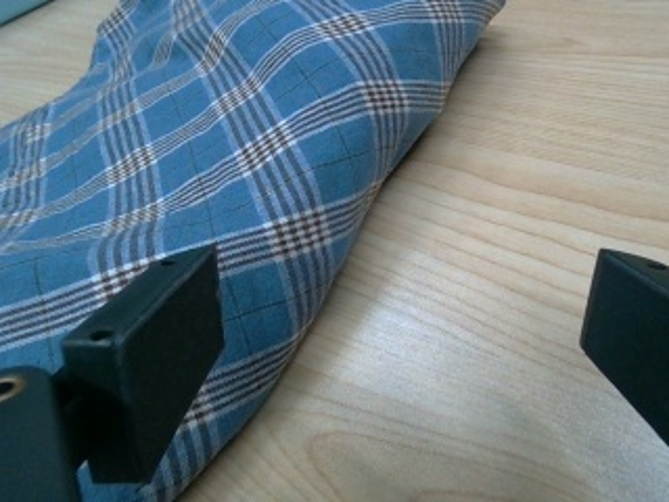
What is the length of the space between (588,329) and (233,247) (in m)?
0.09

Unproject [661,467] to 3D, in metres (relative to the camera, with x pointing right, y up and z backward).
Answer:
(0.074, -0.049, -0.099)

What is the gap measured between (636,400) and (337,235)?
0.288 feet

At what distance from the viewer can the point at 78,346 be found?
0.06 m

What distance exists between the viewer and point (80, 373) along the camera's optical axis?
6.0 cm

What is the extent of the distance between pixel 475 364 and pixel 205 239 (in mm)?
80

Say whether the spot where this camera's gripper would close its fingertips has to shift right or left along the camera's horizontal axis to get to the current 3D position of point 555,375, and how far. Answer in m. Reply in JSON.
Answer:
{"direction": "right", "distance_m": 0.044}

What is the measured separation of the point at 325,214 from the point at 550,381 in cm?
7.8

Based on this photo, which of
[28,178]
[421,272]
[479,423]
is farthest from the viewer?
[28,178]

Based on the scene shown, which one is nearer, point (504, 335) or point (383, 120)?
point (504, 335)

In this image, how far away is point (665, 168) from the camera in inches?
6.15

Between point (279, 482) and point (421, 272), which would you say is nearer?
point (279, 482)

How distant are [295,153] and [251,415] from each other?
0.252ft

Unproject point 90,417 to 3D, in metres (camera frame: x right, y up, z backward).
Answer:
(-0.032, -0.022, -0.062)

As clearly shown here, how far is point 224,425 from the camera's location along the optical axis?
0.12 metres

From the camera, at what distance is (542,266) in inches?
5.52

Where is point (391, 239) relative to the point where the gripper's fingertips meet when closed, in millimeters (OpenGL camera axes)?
(6, 10, -49)

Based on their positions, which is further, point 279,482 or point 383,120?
point 383,120

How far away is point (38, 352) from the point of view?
0.353 ft

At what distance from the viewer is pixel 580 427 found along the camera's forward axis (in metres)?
0.11

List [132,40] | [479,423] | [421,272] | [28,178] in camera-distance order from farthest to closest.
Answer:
[132,40]
[28,178]
[421,272]
[479,423]

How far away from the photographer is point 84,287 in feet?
0.35

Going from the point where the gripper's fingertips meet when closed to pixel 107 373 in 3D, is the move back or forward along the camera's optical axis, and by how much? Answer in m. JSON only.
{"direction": "back", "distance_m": 0.052}

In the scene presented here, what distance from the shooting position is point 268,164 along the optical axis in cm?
13.9

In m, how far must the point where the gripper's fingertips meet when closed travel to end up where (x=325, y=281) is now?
0.04

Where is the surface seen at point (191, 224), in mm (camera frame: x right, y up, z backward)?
(-38, 7, -125)
